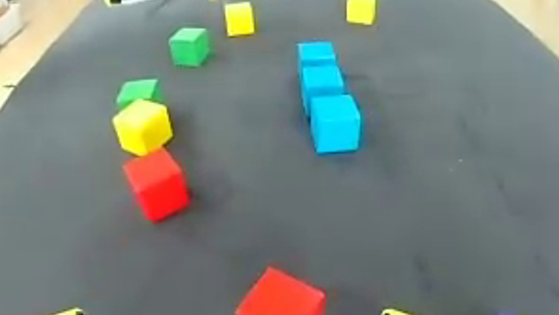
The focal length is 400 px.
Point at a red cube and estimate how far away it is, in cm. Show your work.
Pixel: (156, 179)
Edges: (146, 156), (172, 213)
Span in the image = sqrt((172 - 146)^2 + (213 - 156)^2) = 63 px
Actual span: about 4.0 cm
Depth = focal length * actual span / span in the image = 400 * 4.0 / 63 = 25.4 cm
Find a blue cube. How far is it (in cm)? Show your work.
Pixel: (334, 112)
Edges: (336, 95), (336, 152)
Span in the image = 152 - 95 = 57 px
Actual span: about 4.1 cm
Depth = focal length * actual span / span in the image = 400 * 4.1 / 57 = 28.8 cm
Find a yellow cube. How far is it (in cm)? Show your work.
Pixel: (144, 124)
Edges: (118, 135), (169, 118)
Span in the image = sqrt((169 - 118)^2 + (135 - 118)^2) = 54 px
Actual span: about 4.0 cm
Depth = focal length * actual span / span in the image = 400 * 4.0 / 54 = 29.6 cm
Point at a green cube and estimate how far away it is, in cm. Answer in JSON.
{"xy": [190, 42], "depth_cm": 38.1}
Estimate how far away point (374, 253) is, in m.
0.220
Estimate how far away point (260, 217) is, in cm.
24.8
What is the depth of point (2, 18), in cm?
269.9
